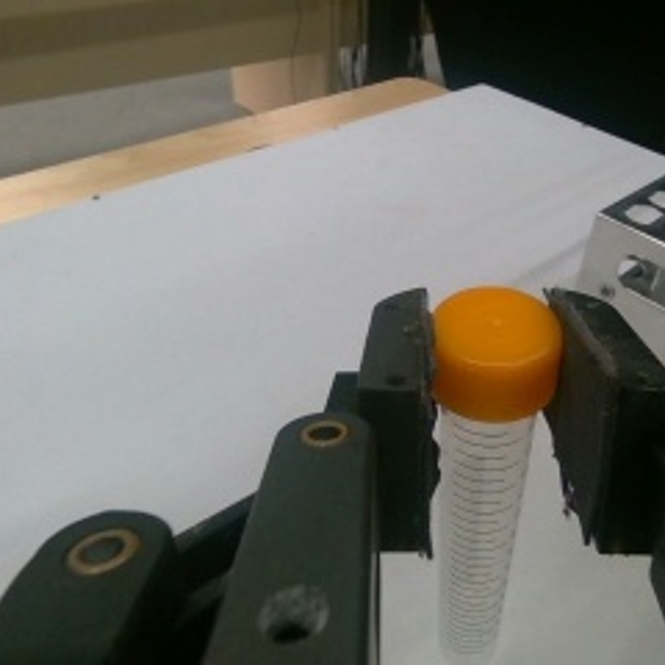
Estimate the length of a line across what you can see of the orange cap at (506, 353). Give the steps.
Actual size ≈ 1.9 cm
Opposite edges: (433, 353), (561, 353)
Size in pixels = 561 - 433 = 128 px
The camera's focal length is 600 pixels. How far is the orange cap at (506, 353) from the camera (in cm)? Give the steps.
Distance from the camera = focal length · actual size / size in pixels = 600 · 1.9 / 128 = 8.9 cm
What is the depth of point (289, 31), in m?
1.61
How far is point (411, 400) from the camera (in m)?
0.07
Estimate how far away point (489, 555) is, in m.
0.11
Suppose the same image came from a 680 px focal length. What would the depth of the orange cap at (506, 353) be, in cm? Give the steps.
Distance from the camera = focal length · actual size / size in pixels = 680 · 1.9 / 128 = 10.1 cm
